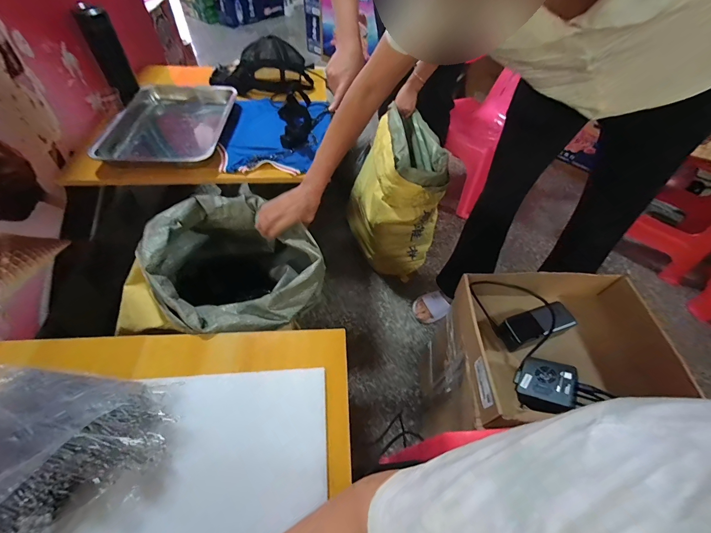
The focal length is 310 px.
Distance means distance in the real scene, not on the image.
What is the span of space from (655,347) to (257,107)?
120.2 cm

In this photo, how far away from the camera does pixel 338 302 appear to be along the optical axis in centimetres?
124.2

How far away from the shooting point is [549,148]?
0.725 metres

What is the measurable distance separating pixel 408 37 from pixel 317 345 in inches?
21.82

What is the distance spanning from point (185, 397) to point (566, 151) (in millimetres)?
2032

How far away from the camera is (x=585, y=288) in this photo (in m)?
0.710

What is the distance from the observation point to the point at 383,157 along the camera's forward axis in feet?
3.537

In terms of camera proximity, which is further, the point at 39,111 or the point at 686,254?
the point at 686,254

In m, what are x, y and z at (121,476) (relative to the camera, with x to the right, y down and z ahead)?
(-0.276, 0.248, 0.370)

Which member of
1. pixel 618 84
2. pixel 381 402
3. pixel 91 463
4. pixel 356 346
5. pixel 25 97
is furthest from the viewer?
pixel 356 346

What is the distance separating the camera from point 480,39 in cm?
50.1

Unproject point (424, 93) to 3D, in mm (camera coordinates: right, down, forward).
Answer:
(275, -688, 1247)

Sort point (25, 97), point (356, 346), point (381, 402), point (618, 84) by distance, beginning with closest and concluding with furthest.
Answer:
1. point (618, 84)
2. point (25, 97)
3. point (381, 402)
4. point (356, 346)

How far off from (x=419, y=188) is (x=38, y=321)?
3.465 feet

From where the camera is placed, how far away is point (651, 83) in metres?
0.549

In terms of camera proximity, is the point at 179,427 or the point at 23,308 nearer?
the point at 179,427

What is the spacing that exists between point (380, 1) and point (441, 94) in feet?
2.704

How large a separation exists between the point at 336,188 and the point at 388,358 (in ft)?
2.561

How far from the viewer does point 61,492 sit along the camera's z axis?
35.5cm

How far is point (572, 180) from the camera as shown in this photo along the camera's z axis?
1.716 metres

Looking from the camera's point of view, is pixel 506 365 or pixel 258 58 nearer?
pixel 506 365

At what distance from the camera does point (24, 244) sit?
0.703 metres

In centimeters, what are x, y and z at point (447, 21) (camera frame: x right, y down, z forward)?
(14.9, -39.5, 50.6)
